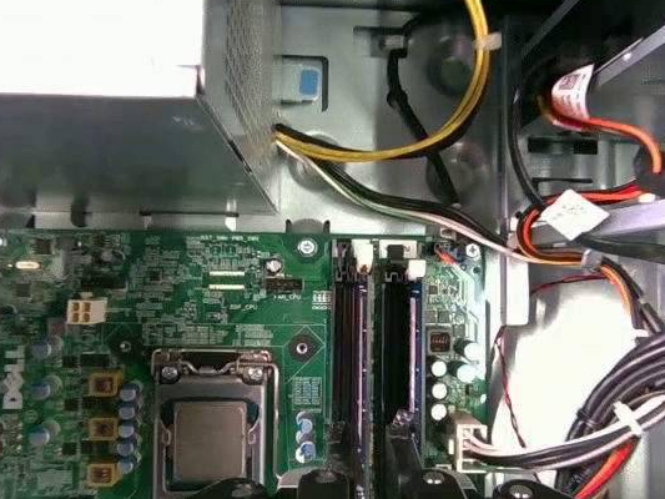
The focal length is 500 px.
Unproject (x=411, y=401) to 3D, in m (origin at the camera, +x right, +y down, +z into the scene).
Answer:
(0.031, 0.060, 0.196)

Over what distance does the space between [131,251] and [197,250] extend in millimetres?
28

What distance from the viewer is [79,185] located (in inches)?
6.07

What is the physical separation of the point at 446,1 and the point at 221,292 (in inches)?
6.55

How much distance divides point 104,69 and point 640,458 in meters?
0.275

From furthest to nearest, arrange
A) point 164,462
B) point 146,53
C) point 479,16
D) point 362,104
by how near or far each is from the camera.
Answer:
1. point 362,104
2. point 164,462
3. point 479,16
4. point 146,53

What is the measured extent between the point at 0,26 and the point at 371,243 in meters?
0.160

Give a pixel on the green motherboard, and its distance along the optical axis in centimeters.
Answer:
(231, 288), 21.4 centimeters

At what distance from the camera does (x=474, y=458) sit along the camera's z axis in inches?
7.36

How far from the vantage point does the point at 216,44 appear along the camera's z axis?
8.5 cm

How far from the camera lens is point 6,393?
209 mm

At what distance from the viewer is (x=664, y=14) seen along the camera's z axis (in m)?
0.132

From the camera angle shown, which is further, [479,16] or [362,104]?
[362,104]

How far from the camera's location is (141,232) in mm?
214

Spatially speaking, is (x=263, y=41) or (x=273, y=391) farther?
(x=273, y=391)

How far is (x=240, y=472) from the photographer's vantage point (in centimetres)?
20.5

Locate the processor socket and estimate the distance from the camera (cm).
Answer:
(212, 438), 20.5 cm

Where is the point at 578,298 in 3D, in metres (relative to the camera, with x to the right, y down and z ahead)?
(0.118, 0.024, 0.235)

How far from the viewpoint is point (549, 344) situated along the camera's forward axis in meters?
0.233
